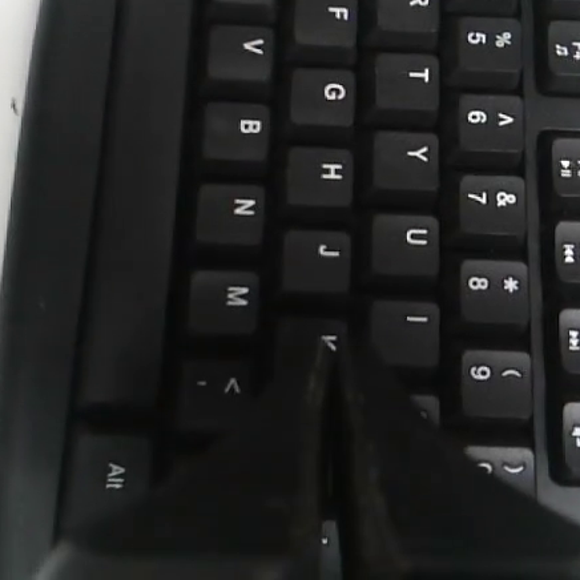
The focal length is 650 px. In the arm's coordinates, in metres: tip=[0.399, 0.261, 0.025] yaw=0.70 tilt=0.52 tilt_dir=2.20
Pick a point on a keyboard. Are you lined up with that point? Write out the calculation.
Keyboard: at (382, 141)
Spot straight below the gripper: (326, 409)
Gap right in the image ≈ 0.013 m
Gap up in the image ≈ 0.059 m
Image right, in the arm's axes = (cos(yaw), sin(yaw)) = (cos(0.70), sin(0.70)) = (0.765, 0.644)
Image up, in the arm's axes = (-sin(yaw), cos(yaw)) = (-0.644, 0.765)
Move = gap right · image right + gap up · image up = 0.013 · (0.765, 0.644) + 0.059 · (-0.644, 0.765) = (-0.028, 0.054) m
Goal = tip + move = (0.399, 0.261) + (-0.028, 0.054) = (0.371, 0.315) m
Distance to move = √((-0.028)² + 0.054²) = 0.061 m
Lined up (within 0.02 m)? 0.061 ≥ 0.02, so no
